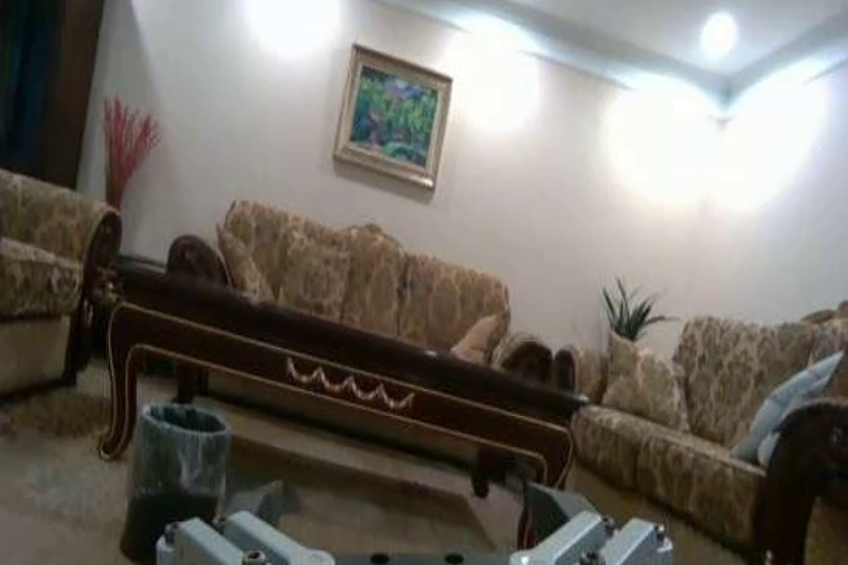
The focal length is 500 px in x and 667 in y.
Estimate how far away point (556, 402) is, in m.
1.76
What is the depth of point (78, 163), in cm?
357.5
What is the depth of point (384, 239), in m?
3.57
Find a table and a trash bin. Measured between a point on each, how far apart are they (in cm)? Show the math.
Table: at (344, 367), depth: about 173.8 cm
Trash bin: at (176, 477), depth: about 117.6 cm
Gap in the image plane: about 39.4 cm
Depth gap = 173.8 - 117.6 = 56.2 cm
Distance = sqrt(gap in the image plane^2 + depth gap^2) = sqrt(39.4^2 + 56.2^2) = 68.6 cm
